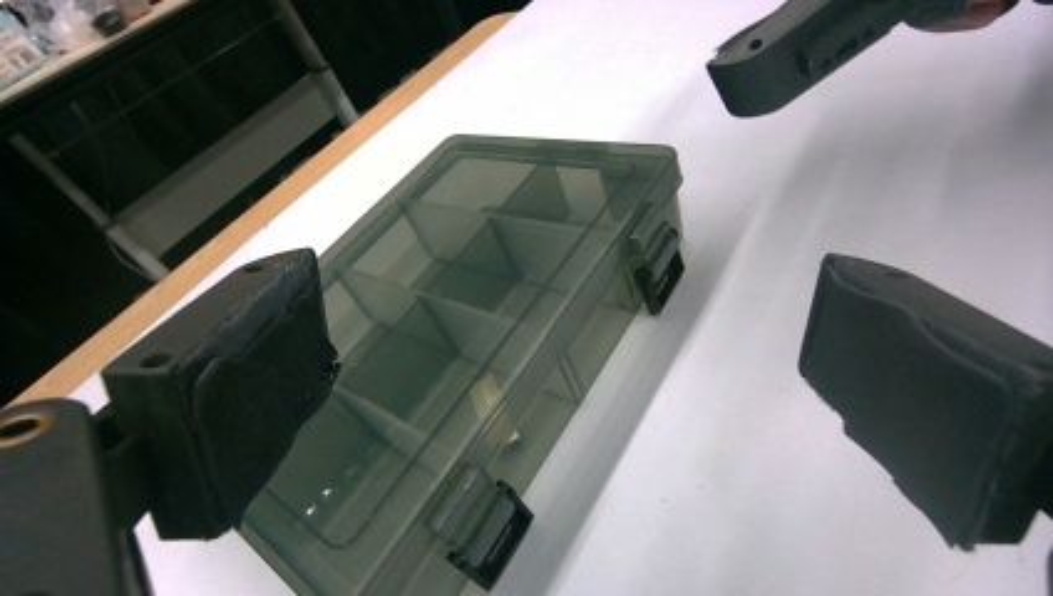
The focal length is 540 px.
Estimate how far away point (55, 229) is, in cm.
141.2
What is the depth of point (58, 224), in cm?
140.6
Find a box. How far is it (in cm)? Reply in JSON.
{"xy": [495, 271], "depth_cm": 24.3}
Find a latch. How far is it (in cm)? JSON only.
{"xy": [480, 517], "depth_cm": 15.3}
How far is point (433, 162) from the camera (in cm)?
28.1
